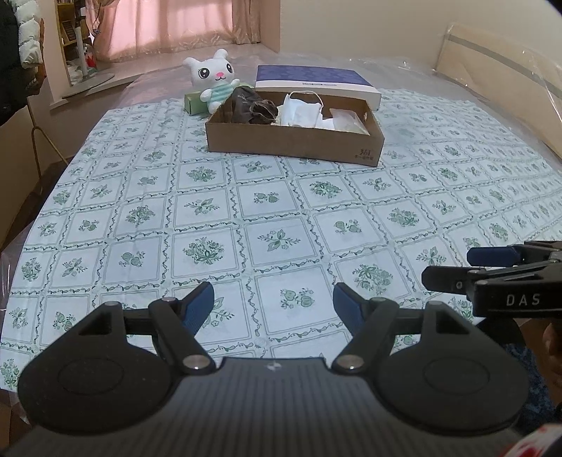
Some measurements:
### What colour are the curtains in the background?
Pale pink

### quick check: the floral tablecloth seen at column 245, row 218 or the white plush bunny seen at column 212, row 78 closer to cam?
The floral tablecloth

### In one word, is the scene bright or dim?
Bright

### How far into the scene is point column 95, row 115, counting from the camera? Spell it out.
One hundred twenty-three centimetres

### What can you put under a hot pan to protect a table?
A trivet or heat mat

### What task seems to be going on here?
Someone seems to be packing or sorting items in an open box on a table.

